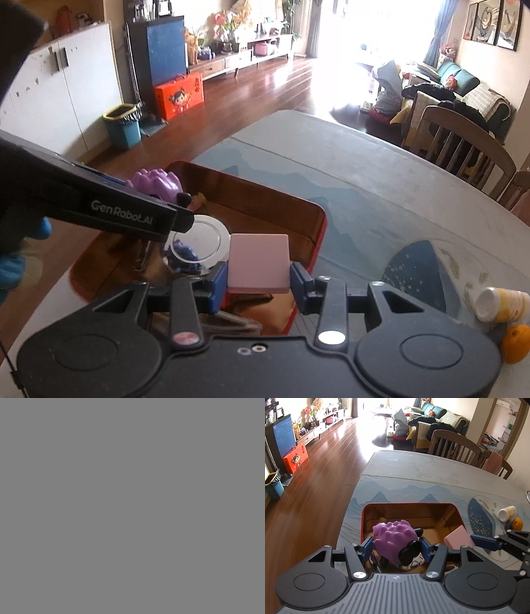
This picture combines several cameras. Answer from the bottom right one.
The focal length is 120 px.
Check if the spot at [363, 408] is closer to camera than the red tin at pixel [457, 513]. no
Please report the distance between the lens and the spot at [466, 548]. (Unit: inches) 3.4 inches
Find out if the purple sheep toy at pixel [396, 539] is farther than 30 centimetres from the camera no
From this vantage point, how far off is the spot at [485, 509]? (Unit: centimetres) 33.2 centimetres
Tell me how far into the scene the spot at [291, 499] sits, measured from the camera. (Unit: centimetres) 108.0 centimetres
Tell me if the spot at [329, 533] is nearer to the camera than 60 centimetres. no
